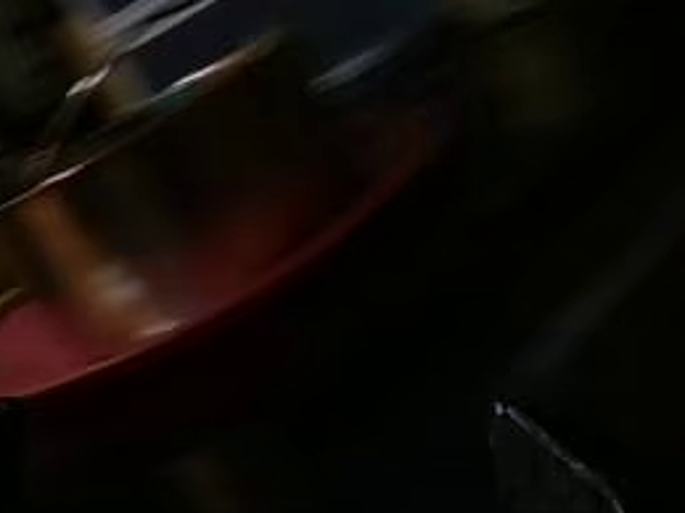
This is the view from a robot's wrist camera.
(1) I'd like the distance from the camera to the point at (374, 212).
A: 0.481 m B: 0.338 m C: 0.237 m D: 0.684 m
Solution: B
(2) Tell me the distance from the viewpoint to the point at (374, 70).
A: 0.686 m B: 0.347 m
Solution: A
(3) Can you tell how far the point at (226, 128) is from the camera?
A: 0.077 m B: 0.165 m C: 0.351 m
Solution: C
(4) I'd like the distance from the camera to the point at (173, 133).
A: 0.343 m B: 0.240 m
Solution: A
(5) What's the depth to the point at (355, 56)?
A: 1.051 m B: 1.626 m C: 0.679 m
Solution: C
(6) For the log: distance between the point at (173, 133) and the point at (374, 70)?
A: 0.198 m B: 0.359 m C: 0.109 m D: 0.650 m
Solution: B
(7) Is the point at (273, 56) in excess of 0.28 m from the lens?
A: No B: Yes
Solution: B
